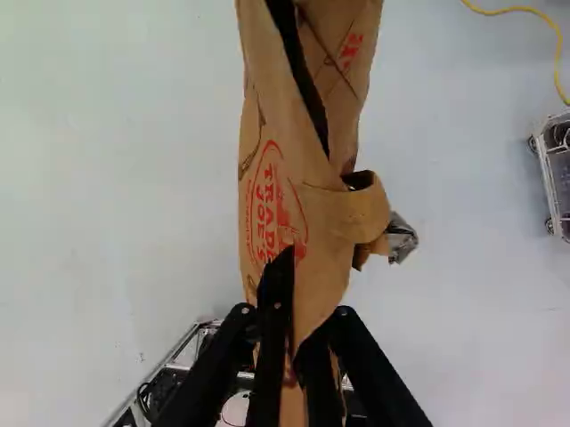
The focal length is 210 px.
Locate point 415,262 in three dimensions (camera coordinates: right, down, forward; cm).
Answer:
(47.7, 15.0, 81.6)

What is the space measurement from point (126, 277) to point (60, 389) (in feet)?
1.78

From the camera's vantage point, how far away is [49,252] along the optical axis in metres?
0.80

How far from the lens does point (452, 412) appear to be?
0.81 meters

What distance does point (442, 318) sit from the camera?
813 millimetres

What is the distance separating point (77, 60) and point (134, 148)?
451 millimetres

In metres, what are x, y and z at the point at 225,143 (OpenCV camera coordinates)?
(-0.255, -0.311, 0.822)

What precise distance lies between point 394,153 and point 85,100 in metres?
1.24

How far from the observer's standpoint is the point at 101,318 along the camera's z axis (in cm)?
80.8

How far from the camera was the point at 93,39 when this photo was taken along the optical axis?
82.3 centimetres

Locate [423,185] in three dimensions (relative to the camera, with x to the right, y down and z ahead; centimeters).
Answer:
(51.1, -15.0, 81.9)

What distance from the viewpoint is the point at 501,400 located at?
81.1 cm

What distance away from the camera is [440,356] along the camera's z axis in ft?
2.67

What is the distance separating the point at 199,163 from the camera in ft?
2.69

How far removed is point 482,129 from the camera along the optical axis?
2.689 feet

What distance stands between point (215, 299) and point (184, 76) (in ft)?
2.89

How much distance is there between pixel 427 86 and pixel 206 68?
2.880ft

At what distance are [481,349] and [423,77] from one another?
109.5cm
